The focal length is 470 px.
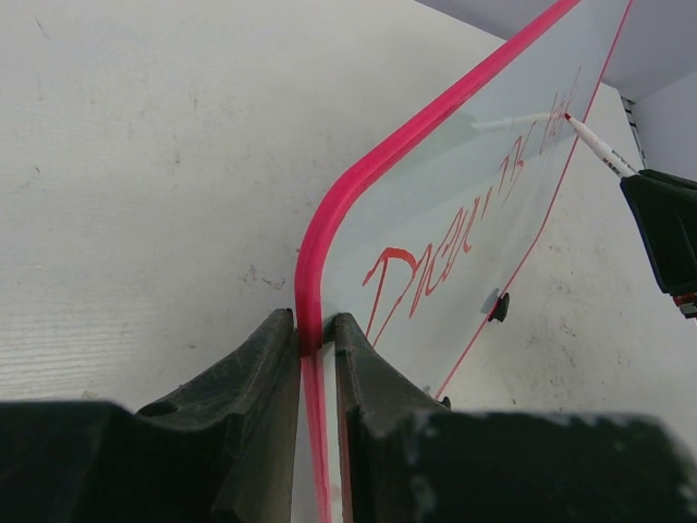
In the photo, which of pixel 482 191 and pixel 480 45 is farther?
pixel 480 45

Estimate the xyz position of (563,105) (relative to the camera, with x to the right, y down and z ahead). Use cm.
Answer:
(13.7, -9.9, 30.4)

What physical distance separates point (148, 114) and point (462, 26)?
1.541 feet

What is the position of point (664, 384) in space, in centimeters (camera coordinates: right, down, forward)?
(43.7, 16.9, 65.9)

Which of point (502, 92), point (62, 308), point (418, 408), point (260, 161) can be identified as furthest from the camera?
point (260, 161)

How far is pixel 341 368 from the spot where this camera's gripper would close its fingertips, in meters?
0.05

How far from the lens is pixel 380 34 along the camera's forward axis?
544mm

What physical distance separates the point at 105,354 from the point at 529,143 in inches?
11.42

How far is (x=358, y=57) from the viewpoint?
0.51m

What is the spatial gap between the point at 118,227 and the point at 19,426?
0.32 metres

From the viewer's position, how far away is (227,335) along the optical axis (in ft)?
1.12

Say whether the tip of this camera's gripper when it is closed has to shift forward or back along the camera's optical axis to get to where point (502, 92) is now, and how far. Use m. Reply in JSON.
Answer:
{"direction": "forward", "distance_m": 0.042}

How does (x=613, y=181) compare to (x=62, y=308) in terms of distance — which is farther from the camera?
(x=613, y=181)

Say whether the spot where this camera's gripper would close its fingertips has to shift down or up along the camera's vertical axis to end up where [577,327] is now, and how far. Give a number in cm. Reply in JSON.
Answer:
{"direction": "down", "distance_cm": 6.3}

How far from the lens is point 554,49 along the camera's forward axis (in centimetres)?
22.9

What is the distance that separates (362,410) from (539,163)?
296mm

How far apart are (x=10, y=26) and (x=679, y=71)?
996 millimetres

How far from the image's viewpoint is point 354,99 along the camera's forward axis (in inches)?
19.27

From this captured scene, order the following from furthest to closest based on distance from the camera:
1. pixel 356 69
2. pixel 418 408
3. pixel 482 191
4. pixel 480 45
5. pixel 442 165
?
1. pixel 480 45
2. pixel 356 69
3. pixel 482 191
4. pixel 442 165
5. pixel 418 408

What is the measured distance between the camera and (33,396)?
0.876 ft

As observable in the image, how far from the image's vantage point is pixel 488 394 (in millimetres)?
469

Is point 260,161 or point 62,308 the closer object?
point 62,308

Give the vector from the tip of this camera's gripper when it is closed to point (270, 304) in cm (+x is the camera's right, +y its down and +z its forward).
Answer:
(-5.1, 1.5, 22.1)

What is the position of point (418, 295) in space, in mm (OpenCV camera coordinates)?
(31, 15, 212)

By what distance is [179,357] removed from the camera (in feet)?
1.05

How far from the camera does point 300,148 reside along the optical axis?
0.43 meters

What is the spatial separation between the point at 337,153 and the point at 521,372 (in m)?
0.30
